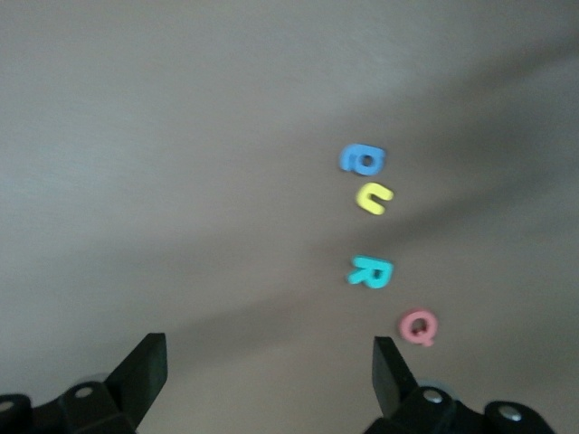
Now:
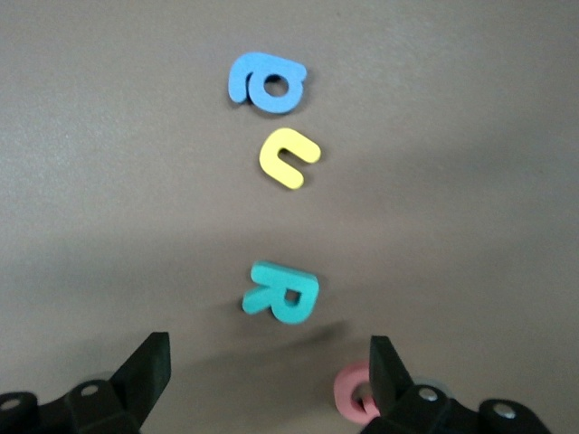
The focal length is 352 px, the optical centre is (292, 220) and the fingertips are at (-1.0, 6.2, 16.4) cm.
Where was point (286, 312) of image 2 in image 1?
[373, 282]
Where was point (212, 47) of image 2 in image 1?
[329, 140]
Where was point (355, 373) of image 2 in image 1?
[412, 314]
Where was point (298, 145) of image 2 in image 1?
[380, 191]
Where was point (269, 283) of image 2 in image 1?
[363, 266]
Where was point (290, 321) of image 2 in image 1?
[376, 286]
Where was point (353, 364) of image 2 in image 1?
[411, 310]
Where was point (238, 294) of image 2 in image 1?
[344, 273]
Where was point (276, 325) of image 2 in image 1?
[367, 289]
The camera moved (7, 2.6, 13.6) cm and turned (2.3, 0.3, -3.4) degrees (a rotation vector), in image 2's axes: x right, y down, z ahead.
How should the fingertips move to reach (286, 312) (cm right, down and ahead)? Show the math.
Match in image 1: (373, 282)
Lens distortion: small
With the camera's turn undone = (373, 282) rotated by (-2.3, -0.3, 3.4) degrees = (367, 301)
Parallax in x = 367 − 286 = 81 px
Pixels from centre = 367 − 292 = 75 px
Depth = (focal length × move right − pixels from centre × move ahead) ÷ parallax = (352 × 7 − 75 × 13.6) ÷ 81 = (2464 − 1020) ÷ 81 = 1444 ÷ 81 = 17.8 cm
Right of the camera = (x − centre x) × depth ÷ focal length = (286 − 292) × 17.8 ÷ 352 = -0.3 cm
Down from the camera = (y − centre y) × depth ÷ focal length = (312 − 220) × 17.8 ÷ 352 = 4.7 cm
Offset = (right, down, depth) − fingertips = (-0.3, 4.7, 17.8) − (-1.0, 6.2, 16.4) = (0.7, -1.5, 1.4) cm
Between the fingers? no
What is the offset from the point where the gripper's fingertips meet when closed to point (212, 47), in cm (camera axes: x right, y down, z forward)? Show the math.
Match in image 1: (329, 140)
Lens distortion: small
With the camera's turn undone = (329, 140) rotated by (-2.3, -0.3, 3.4) degrees = (331, 157)
Parallax in x = 331 − 212 = 119 px
Pixels from centre = 331 − 292 = 39 px
Depth = (focal length × move right − pixels from centre × move ahead) ÷ parallax = (352 × 7 − 39 × 13.6) ÷ 119 = (2464 − 530.4) ÷ 119 = 1933.6 ÷ 119 = 16.2 cm
Right of the camera = (x − centre x) × depth ÷ focal length = (212 − 292) × 16.2 ÷ 352 = -3.7 cm
Down from the camera = (y − centre y) × depth ÷ focal length = (47 − 220) × 16.2 ÷ 352 = -8.0 cm
Offset = (right, down, depth) − fingertips = (-3.7, -8.0, 16.2) − (-1.0, 6.2, 16.4) = (-2.7, -14.2, -0.2) cm
Between the fingers? no
